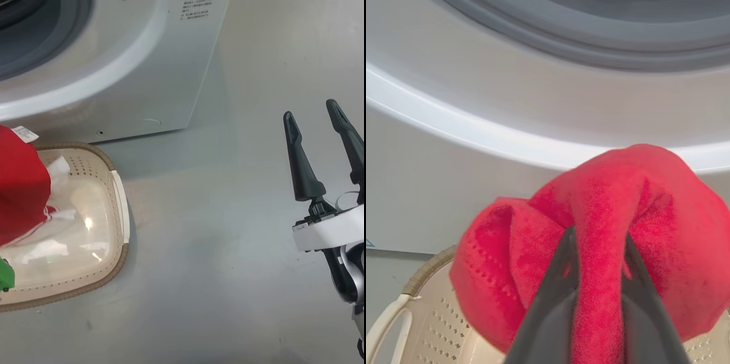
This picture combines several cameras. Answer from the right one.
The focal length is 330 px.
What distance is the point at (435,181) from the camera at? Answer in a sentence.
Judging by eye, the point at (435,181) is 27.2 cm from the camera.

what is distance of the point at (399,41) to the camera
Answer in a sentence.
The point at (399,41) sits 19.6 cm from the camera.

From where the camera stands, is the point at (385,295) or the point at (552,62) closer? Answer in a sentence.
When the point at (385,295) and the point at (552,62) are compared by distance to the camera, the closer is the point at (552,62).

